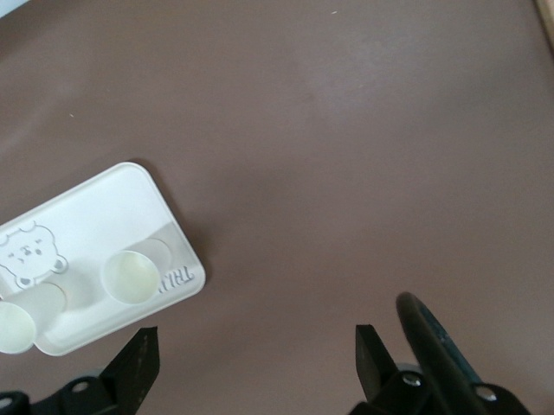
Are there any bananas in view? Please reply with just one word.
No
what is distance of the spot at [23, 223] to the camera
~49.5 cm
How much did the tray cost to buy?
The photo doesn't show a price, so I can't tell what it cost.
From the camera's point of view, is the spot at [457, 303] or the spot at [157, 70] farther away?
The spot at [457, 303]
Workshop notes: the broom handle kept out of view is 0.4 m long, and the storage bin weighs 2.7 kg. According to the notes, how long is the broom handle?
The notes say the broom handle is 0.4 m long.
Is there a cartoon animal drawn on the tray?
Yes, a simple outlined cartoon animal is drawn on it.
